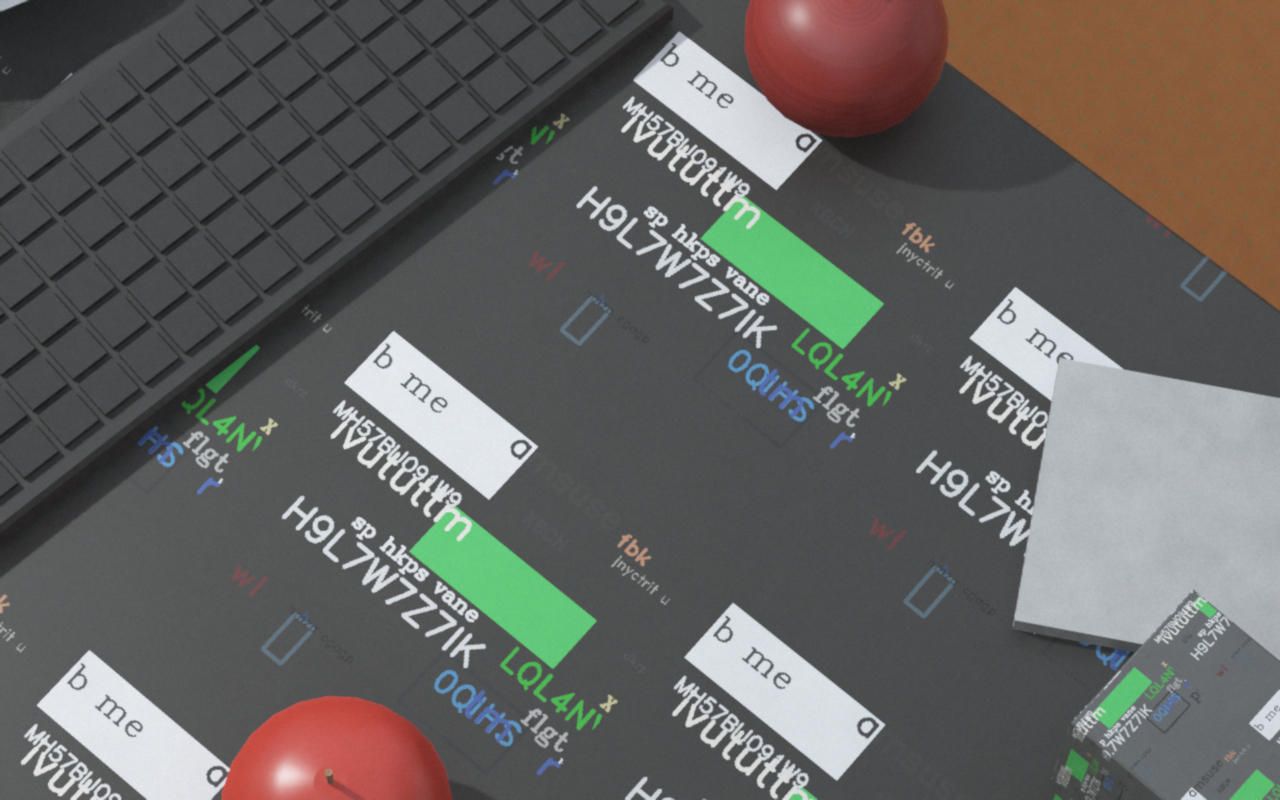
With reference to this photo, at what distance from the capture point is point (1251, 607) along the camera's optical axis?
1505 millimetres

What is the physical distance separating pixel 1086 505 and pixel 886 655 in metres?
0.093

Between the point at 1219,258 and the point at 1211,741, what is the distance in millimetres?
1257

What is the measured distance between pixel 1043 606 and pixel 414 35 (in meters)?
0.329

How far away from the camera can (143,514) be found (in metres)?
1.526

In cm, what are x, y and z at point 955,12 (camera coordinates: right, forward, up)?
(20.4, 265.8, 25.0)

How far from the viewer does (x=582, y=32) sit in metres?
1.584

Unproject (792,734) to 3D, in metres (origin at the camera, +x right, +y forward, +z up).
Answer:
(0.055, 1.495, -0.122)

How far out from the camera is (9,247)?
154.8 cm

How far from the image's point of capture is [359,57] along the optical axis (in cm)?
157.9

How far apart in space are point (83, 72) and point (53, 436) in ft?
0.493

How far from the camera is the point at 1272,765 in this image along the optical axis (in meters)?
1.362

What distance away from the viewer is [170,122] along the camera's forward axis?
5.155ft

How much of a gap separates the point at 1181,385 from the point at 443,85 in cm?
30.3

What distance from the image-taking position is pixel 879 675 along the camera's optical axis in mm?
1504

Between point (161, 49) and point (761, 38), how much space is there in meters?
0.232

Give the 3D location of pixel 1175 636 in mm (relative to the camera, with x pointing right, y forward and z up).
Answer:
(179, 1379, -79)

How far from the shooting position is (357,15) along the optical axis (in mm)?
1586
